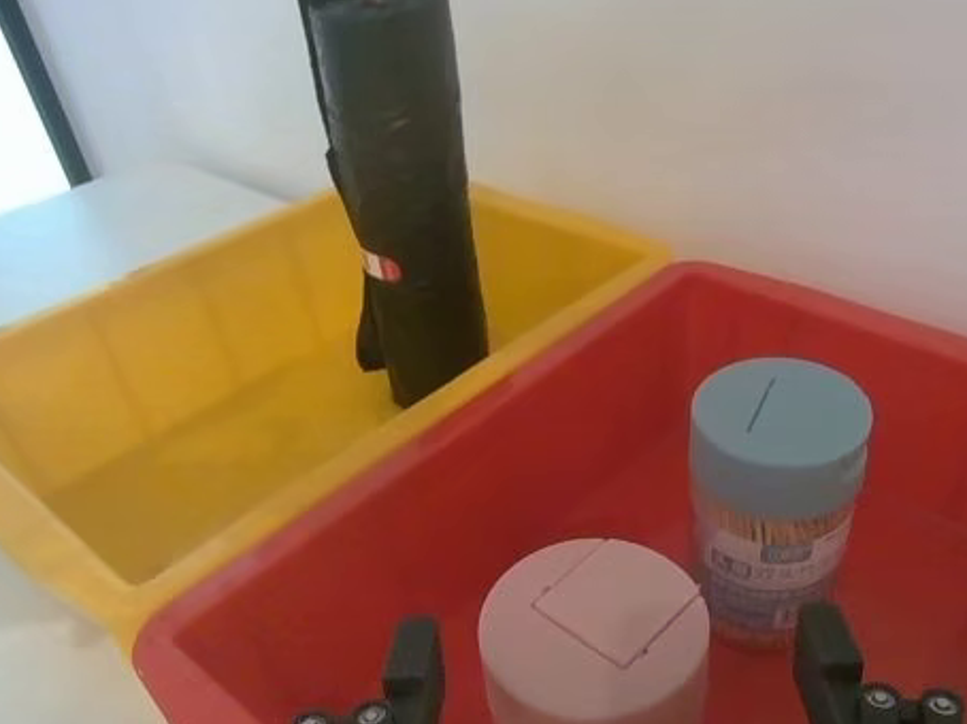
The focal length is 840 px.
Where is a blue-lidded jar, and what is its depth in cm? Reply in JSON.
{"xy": [778, 424], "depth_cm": 22.4}
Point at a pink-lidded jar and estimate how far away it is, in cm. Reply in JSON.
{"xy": [595, 616], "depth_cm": 17.6}
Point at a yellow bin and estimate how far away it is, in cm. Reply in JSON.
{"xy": [156, 392], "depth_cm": 36.5}
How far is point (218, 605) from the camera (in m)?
0.207
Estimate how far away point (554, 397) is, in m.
0.285
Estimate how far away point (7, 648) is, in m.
0.292
